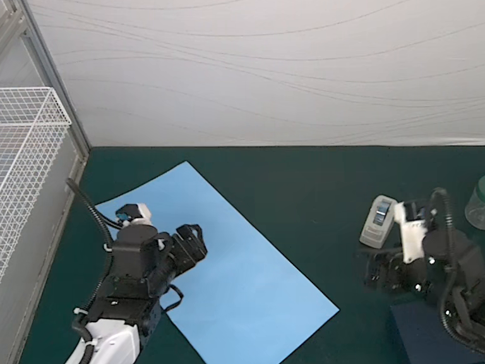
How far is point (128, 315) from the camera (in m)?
0.60
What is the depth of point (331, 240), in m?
1.06
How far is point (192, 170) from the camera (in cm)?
119.5
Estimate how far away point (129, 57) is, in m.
1.06
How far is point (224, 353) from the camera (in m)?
0.88
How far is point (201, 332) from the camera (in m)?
0.90
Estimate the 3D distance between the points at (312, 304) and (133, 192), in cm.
51.7
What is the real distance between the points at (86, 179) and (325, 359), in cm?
76.5
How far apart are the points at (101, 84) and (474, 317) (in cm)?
97.1
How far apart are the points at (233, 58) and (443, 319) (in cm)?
74.5
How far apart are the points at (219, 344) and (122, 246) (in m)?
0.35
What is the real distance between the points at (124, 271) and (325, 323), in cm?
44.3
